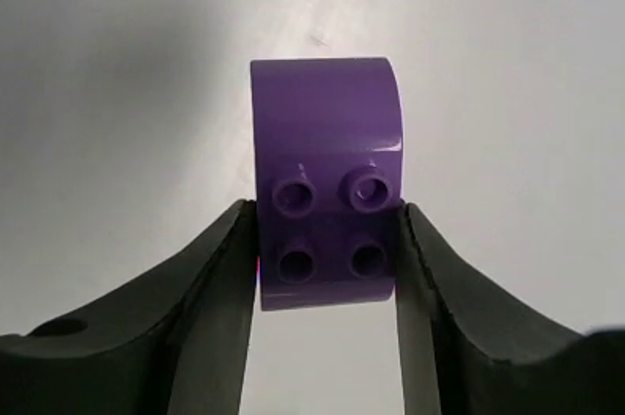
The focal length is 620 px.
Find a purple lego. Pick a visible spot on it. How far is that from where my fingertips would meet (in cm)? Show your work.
Where the fingertips would meet: pixel (328, 216), depth ≈ 14.9 cm
Purple lego: pixel (328, 121), depth ≈ 13.1 cm
Ahead = object depth − fingertip depth = 13.1 − 14.9 = -1.8 cm
Right of the fingertips ≈ 0.1 cm
Down from the fingertips ≈ -2.2 cm
Straight-line distance = √(ahead² + right² + down²) = √((-1.8)² + 0.1² + (-2.2)²) = 2.8 cm
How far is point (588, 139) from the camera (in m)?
0.335
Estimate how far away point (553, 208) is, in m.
0.341
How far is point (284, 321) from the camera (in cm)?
31.6
